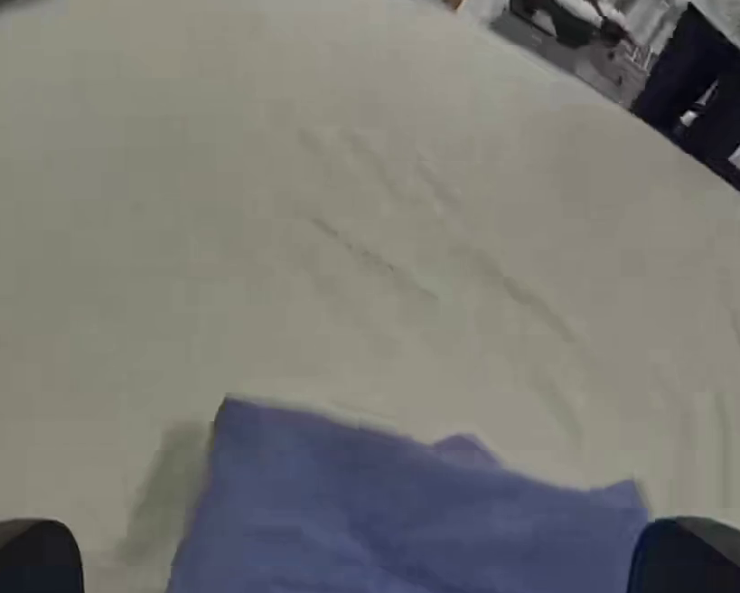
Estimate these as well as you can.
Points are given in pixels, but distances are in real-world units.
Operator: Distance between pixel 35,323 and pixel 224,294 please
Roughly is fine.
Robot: Around 0.11 m.
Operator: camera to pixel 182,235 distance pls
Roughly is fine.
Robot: Around 0.32 m.
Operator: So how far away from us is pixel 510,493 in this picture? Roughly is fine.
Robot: Around 0.28 m.
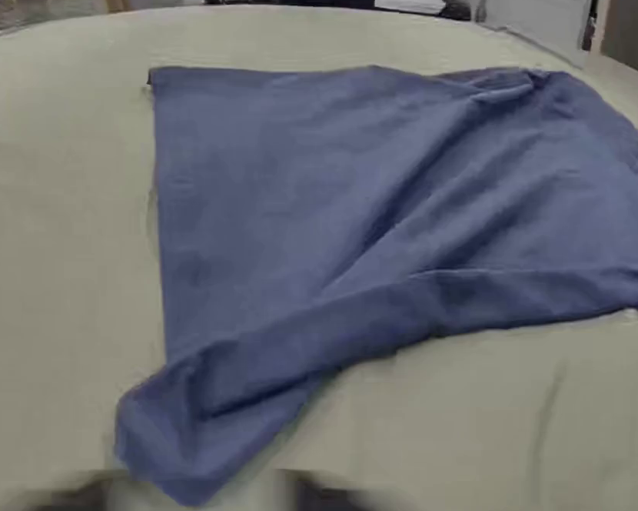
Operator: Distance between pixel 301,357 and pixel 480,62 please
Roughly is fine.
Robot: Around 0.71 m.
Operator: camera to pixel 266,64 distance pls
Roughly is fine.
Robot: Around 0.56 m.
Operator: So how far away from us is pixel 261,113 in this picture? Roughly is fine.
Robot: Around 0.41 m.
